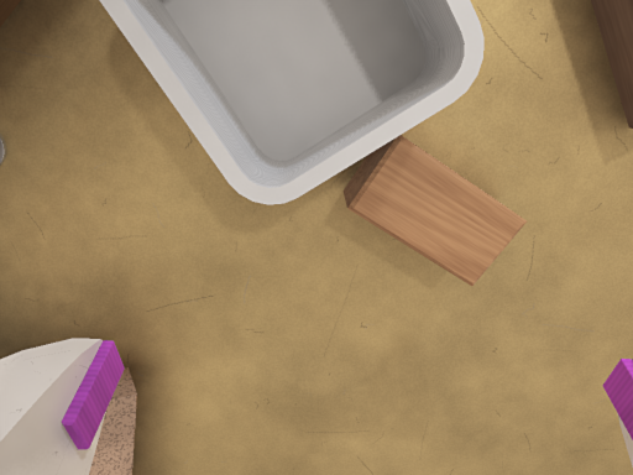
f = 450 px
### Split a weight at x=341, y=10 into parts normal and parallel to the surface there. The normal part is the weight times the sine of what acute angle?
90°

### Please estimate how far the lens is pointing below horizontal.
70°

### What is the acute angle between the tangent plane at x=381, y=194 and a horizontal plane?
0°

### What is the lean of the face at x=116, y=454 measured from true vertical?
58°

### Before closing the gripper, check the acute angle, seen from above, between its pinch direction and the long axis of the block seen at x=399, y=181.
31°

